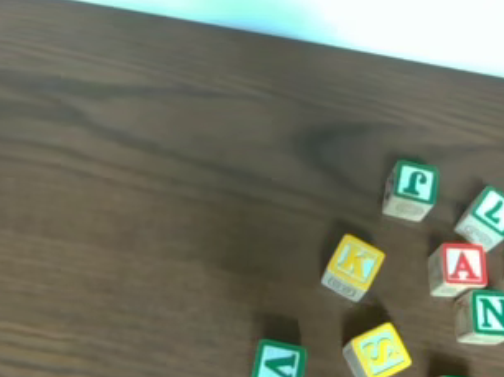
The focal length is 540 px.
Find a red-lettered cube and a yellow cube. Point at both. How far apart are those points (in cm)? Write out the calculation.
Red-lettered cube: at (457, 260), depth ≈ 35.9 cm
Yellow cube: at (376, 353), depth ≈ 33.6 cm
Offset in the image plane ≈ 8.2 cm
Depth offset = 35.9 - 33.6 = 2.3 cm
Distance = √(offset in the image plane² + depth offset²) = √(8.2² + 2.3²) = 8.5 cm
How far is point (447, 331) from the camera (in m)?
0.373
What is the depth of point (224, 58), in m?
0.435
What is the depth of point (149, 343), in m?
0.357
